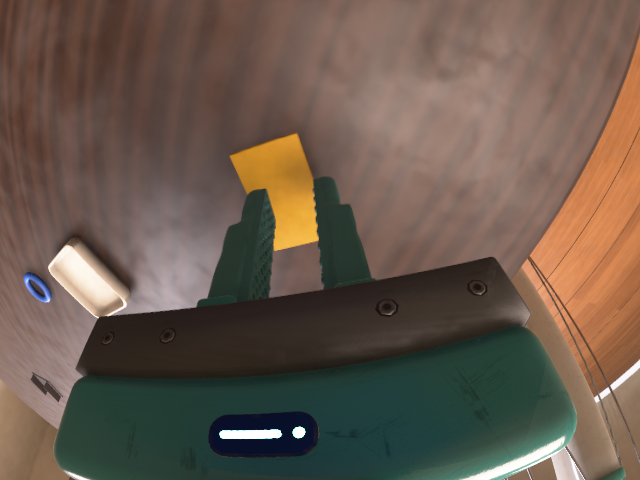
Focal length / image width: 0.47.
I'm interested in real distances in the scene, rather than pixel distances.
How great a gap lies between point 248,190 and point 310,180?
0.04 m

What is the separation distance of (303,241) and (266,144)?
2.62 inches

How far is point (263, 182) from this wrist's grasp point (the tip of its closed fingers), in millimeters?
28

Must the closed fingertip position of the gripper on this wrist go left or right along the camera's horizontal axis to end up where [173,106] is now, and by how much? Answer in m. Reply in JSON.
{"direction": "left", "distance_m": 0.067}

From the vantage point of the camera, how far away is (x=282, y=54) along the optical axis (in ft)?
0.42

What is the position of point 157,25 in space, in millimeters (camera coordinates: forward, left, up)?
(113, 84, 111)

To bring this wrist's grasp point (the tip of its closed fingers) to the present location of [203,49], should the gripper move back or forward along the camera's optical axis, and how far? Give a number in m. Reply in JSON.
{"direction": "back", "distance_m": 0.027}

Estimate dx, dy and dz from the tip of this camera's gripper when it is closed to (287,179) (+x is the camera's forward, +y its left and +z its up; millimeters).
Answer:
(15, 5, 14)

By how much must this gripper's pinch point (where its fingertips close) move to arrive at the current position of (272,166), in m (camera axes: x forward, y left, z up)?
(0.011, 0.013, 0.020)

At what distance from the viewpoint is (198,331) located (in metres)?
0.06

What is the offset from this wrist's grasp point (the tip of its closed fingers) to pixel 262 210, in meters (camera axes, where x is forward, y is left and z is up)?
(-0.022, 0.012, -0.007)

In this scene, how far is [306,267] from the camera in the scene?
0.21 meters

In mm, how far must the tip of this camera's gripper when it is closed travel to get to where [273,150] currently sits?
31

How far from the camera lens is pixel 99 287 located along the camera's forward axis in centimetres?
22.5

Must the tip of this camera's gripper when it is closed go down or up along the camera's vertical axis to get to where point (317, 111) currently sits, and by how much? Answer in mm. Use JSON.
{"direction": "up", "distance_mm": 46}

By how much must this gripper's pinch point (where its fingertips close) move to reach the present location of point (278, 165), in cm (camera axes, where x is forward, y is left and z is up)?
(1.0, 0.9, 2.1)

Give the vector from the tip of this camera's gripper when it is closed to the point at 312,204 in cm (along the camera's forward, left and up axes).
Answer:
(2.5, -0.9, 0.1)

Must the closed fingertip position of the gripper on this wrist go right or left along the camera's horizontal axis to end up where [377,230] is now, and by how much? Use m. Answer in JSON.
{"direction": "right", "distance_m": 0.050}

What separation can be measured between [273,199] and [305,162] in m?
0.03

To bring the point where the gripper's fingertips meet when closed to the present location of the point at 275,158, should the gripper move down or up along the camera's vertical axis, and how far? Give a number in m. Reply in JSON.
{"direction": "up", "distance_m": 0.024}
